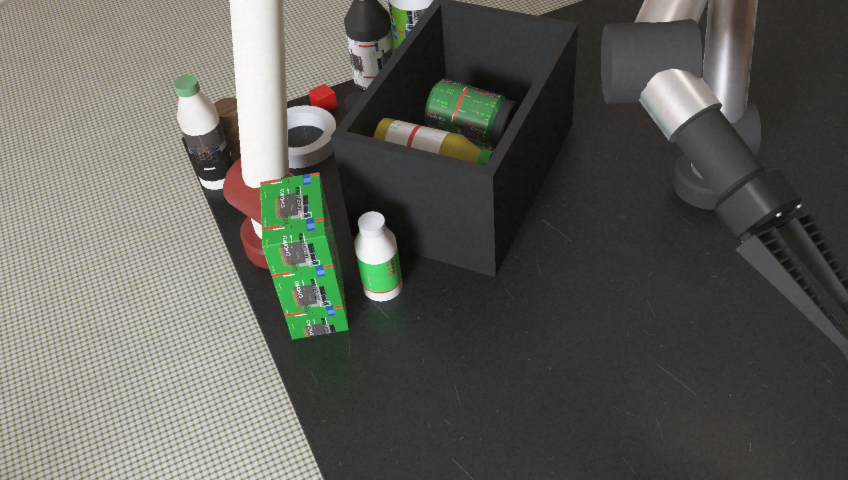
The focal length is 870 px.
The bottle at pixel (202, 133) and the jar at pixel (469, 112): distance?
Around 13.7 inches
Does the camera see the spot at (288, 469) at a greater distance than the bottle at pixel (202, 133)? Yes or no?
Yes
Is it the cube at pixel (323, 97) or the jar at pixel (469, 112) that's closer to the camera?
The jar
